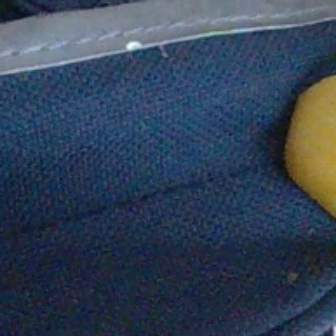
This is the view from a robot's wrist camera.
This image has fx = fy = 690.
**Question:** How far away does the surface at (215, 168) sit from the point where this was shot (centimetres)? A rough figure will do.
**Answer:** 10 cm

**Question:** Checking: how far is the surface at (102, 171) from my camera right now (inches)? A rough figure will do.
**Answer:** 4 in

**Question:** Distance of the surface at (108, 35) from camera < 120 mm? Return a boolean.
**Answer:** True

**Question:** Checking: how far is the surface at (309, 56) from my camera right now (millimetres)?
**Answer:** 107 mm

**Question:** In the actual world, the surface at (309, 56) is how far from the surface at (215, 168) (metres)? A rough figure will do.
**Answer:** 0.02 m

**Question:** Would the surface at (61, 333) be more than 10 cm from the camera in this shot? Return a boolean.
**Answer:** False

